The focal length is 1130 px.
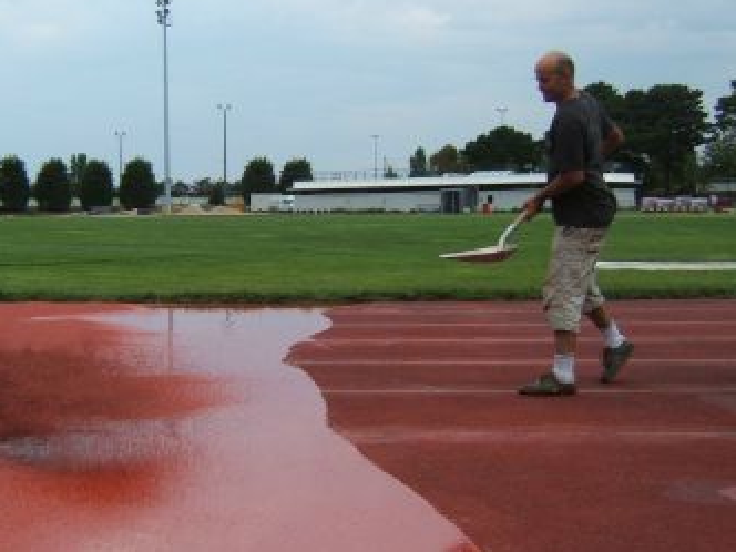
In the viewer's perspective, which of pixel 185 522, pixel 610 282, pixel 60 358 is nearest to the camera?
pixel 185 522

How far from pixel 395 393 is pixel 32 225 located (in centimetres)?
4423

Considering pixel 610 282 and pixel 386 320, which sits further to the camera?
pixel 610 282

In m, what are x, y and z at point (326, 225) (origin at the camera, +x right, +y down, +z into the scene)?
(-1.78, -2.18, 48.61)

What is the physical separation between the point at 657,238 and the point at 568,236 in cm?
2343

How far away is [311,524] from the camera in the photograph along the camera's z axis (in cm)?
435

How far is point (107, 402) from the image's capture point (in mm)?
6816

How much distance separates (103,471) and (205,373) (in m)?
2.73

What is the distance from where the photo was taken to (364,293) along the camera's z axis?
13263mm

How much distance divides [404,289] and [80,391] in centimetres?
704

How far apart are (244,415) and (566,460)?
1.90 meters

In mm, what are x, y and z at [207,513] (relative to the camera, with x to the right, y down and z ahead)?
(-645, 954, 4495)

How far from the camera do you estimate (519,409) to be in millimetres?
6745

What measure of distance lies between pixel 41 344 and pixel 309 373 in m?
2.62

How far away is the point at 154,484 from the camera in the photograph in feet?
16.2

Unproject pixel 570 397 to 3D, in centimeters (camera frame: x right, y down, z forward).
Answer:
(125, 75, 711)

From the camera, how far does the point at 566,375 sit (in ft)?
23.4

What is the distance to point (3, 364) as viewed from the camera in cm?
821

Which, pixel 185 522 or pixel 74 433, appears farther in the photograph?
pixel 74 433

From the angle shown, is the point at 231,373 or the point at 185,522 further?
the point at 231,373

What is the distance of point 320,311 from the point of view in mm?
11972

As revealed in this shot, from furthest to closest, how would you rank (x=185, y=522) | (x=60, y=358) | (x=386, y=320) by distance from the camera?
(x=386, y=320) > (x=60, y=358) > (x=185, y=522)
